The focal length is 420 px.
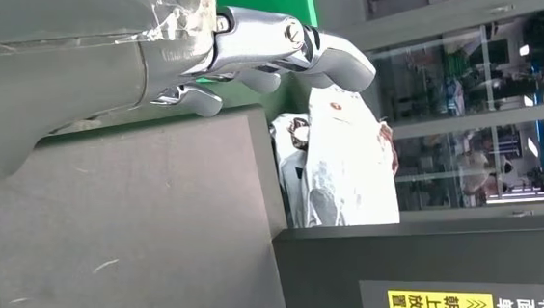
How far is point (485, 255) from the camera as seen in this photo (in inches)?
14.43

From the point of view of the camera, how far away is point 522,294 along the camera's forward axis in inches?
14.10

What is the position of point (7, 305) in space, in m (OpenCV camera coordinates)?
(-0.134, 0.077, 0.202)

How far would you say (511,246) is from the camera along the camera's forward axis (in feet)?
1.17

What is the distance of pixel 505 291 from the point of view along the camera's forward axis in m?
0.36

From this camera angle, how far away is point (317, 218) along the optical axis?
52.0 cm

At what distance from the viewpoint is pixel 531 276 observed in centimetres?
35.3

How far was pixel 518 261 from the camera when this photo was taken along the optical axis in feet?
1.17

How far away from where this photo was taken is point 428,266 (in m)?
0.39

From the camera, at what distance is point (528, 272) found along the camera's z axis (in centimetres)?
35.4
